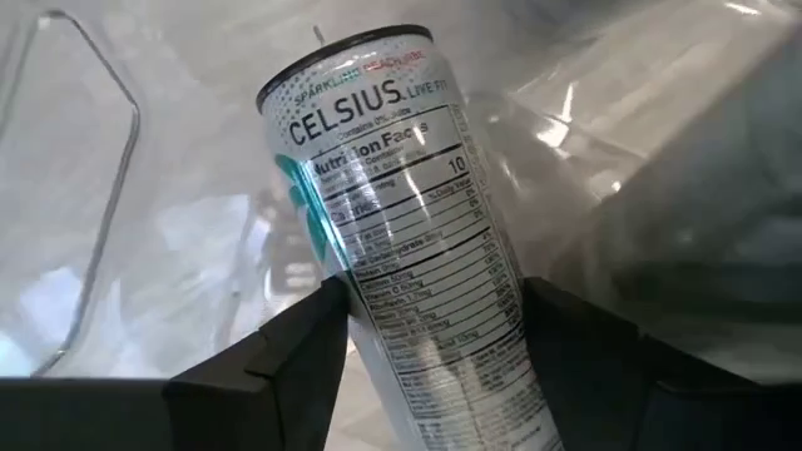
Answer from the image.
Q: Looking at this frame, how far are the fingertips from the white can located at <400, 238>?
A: ~28 millimeters.
